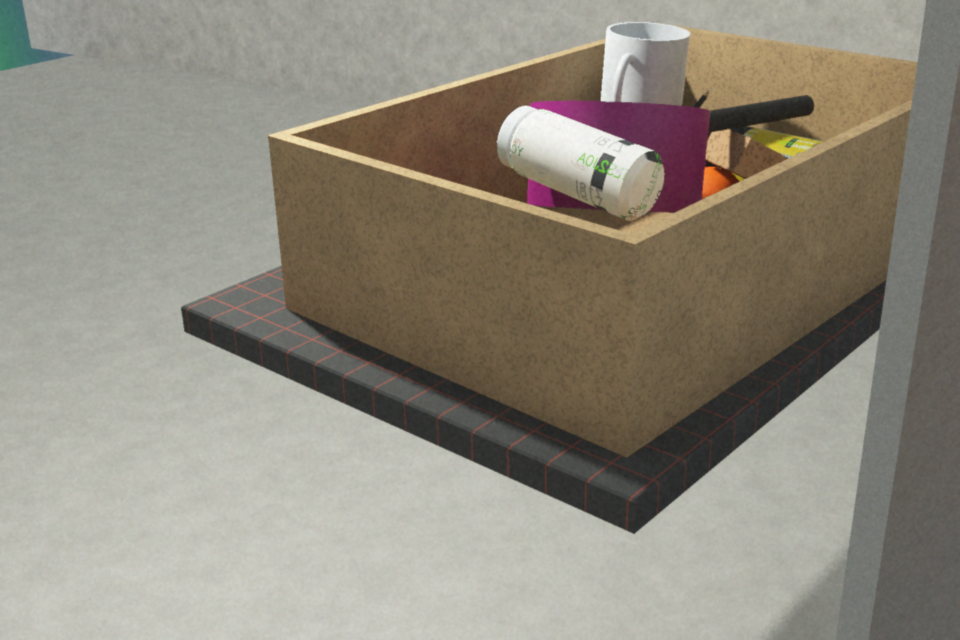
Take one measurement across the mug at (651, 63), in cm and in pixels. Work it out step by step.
Actual span ≈ 8.7 cm
Opposite edges: (604, 59), (686, 66)
Span in pixels = √((686 - 604)² + (66 - 59)²) = 82 px
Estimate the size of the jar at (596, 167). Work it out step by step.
Actual span ≈ 14.9 cm
Opposite edges: (501, 130), (659, 193)
Span in pixels = √((659 - 501)² + (193 - 130)²) = 170 px
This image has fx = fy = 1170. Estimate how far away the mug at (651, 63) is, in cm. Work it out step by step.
Distance = focal length · actual span / span in pixels = 1170 · 8.7 / 82 = 124.1 cm
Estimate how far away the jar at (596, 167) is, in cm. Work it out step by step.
Distance = focal length · actual span / span in pixels = 1170 · 14.9 / 170 = 102.5 cm
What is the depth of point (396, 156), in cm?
114.3
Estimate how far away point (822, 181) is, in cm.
97.4
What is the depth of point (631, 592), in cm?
196.3
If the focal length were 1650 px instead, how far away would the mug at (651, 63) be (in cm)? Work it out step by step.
Distance = focal length · actual span / span in pixels = 1650 · 8.7 / 82 = 175.1 cm
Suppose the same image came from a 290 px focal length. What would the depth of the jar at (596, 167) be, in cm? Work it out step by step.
Distance = focal length · actual span / span in pixels = 290 · 14.9 / 170 = 25.4 cm
